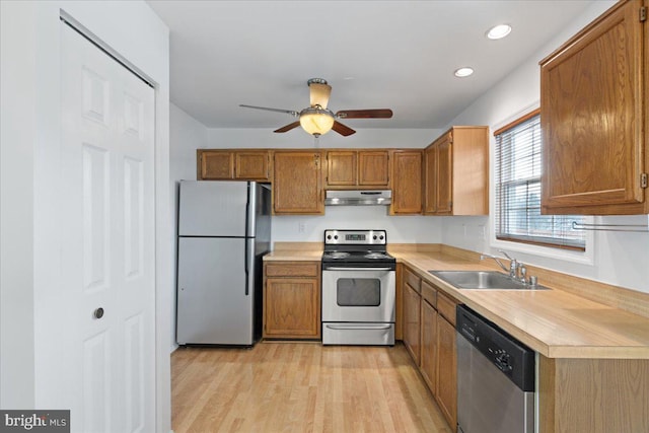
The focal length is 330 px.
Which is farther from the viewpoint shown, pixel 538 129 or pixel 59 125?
pixel 538 129

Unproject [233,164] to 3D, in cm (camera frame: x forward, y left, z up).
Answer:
(403, 109, 62)

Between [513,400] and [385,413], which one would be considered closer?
[513,400]

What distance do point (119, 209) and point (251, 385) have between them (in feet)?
6.04

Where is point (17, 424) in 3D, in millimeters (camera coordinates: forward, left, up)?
(1130, 1035, -702)

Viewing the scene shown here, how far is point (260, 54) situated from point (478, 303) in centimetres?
208

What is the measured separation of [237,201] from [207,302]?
109cm

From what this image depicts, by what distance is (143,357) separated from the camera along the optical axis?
1.77 m

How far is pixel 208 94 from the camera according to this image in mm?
3125

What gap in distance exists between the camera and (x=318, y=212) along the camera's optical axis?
13.2 feet

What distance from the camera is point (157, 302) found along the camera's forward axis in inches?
75.3

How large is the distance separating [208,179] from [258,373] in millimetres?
2277

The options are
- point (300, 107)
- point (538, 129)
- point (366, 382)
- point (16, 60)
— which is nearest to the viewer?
point (16, 60)

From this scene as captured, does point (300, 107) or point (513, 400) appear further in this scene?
point (300, 107)

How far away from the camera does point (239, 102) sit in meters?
3.33

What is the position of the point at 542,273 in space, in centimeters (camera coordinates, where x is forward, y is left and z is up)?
(217, -141, -37)

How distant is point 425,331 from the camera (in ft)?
8.70

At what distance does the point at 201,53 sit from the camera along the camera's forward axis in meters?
2.32

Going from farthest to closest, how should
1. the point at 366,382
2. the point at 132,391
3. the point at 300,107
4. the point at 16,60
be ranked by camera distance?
the point at 300,107
the point at 366,382
the point at 132,391
the point at 16,60

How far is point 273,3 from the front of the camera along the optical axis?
70.0 inches

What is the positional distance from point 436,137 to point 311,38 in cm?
264

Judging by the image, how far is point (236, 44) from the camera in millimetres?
2189

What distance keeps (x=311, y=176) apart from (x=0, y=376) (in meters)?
3.24
